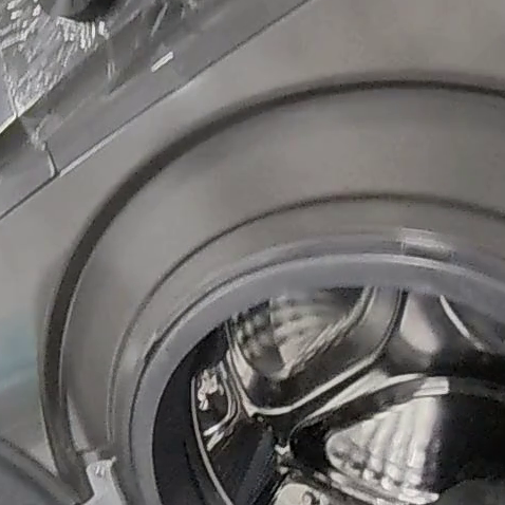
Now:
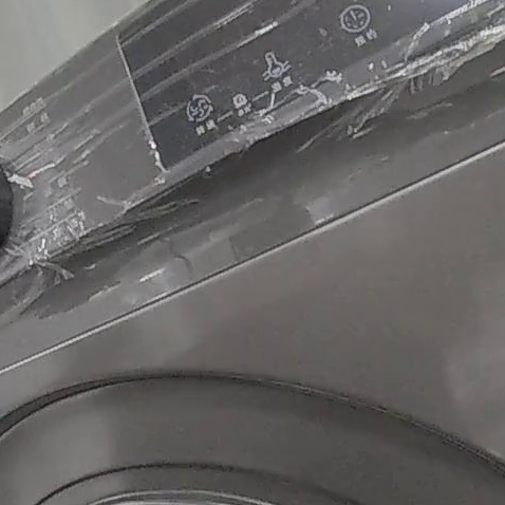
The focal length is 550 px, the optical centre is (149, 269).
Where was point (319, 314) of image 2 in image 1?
out of view
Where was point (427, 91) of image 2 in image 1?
out of view
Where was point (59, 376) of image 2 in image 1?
[185, 117]
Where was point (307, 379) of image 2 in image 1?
[453, 70]
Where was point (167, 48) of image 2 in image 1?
out of view
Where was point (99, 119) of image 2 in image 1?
out of view
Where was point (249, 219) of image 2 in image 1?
out of view
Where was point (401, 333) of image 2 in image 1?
out of view
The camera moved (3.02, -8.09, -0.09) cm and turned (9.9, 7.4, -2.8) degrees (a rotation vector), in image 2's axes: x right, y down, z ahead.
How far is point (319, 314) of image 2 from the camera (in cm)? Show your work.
Same point in image 1: out of view, so can't triangulate
Depth by eye ~ 20.8 cm
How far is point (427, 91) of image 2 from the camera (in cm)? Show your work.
Same point in image 1: out of view, so can't triangulate
Depth by eye ~ 17.7 cm
